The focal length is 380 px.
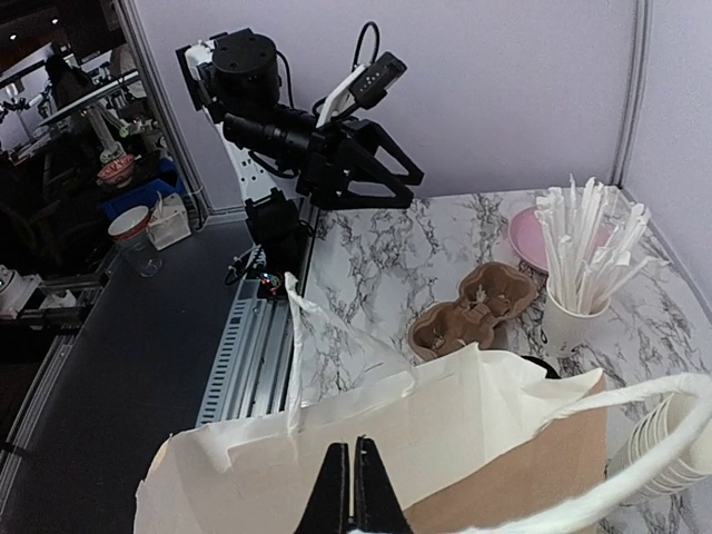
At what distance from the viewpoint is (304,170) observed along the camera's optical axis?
0.330m

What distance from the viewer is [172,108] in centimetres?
74.3

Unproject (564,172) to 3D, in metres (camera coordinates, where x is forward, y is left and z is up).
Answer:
(0.787, -0.512, 0.215)

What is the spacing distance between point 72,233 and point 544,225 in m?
2.298

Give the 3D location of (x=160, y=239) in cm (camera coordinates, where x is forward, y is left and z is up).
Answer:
(83.3, 44.0, 5.8)

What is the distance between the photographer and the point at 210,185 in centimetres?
87.5

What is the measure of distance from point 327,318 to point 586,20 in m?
0.757

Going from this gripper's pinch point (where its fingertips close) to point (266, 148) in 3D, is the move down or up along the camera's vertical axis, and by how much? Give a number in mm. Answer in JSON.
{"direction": "up", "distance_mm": 163}

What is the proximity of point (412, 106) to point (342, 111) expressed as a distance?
17.58 inches

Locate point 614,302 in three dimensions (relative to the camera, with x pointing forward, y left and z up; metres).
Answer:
(0.518, -0.435, -0.061)

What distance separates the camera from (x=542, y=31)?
583mm

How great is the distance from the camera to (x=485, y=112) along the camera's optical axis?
715 millimetres

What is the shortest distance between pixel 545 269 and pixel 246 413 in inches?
20.08

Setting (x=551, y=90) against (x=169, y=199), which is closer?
(x=551, y=90)

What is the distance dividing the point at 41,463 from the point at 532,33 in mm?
1191

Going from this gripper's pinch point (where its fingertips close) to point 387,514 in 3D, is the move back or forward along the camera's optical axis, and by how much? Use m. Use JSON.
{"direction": "back", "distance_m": 0.032}

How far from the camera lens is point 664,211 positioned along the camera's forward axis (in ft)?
1.940

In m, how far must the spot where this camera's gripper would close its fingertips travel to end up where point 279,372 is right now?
0.475

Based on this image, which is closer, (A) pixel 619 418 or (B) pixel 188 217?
(A) pixel 619 418

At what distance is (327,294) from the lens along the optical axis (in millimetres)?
646

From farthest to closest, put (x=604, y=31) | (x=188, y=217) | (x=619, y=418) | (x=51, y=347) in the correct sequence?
(x=188, y=217) → (x=51, y=347) → (x=604, y=31) → (x=619, y=418)

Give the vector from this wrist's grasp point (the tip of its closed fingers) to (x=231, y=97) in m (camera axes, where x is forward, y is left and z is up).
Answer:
(0.216, 0.104, 0.200)

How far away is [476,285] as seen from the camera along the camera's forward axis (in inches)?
22.07

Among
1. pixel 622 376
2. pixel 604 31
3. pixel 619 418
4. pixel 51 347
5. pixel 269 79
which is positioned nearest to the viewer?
pixel 269 79

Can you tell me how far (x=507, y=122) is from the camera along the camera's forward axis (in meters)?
0.725

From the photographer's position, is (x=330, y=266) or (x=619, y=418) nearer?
(x=619, y=418)

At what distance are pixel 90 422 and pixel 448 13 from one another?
95.9 centimetres
